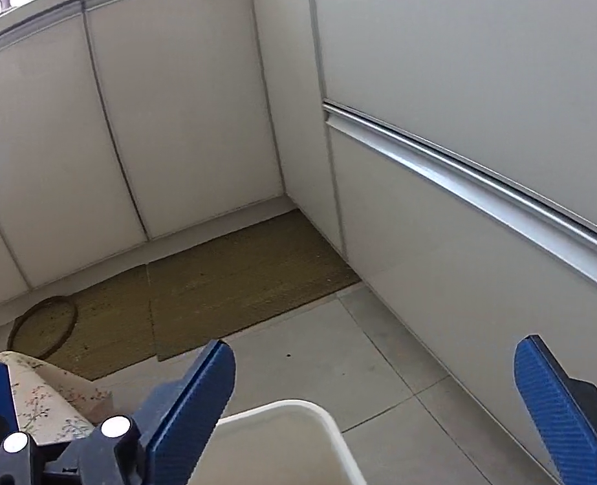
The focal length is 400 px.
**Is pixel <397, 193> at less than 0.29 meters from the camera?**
No.

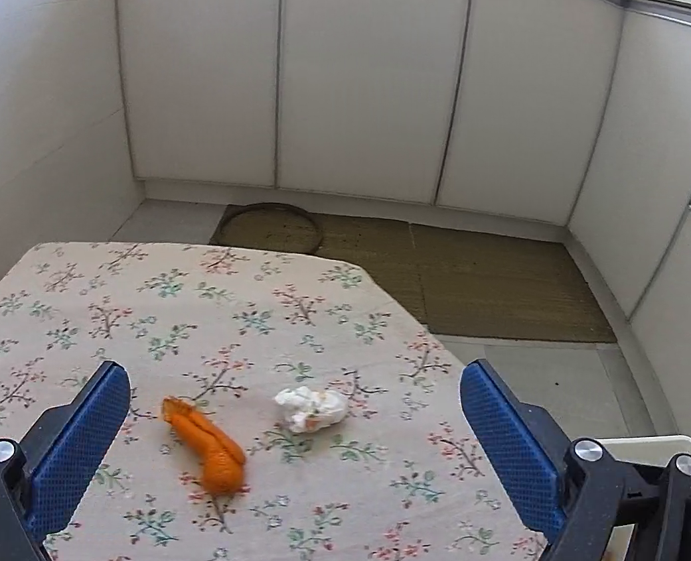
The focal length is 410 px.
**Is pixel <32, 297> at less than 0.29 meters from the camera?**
No.

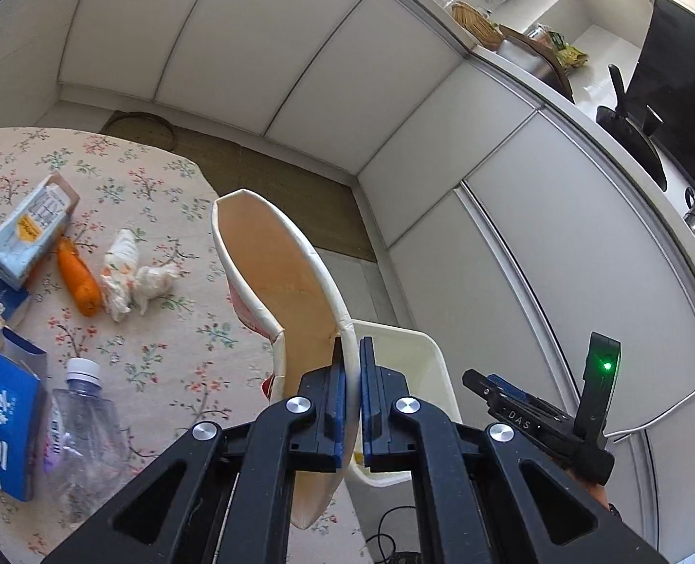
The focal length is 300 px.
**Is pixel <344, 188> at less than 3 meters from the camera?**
Yes.

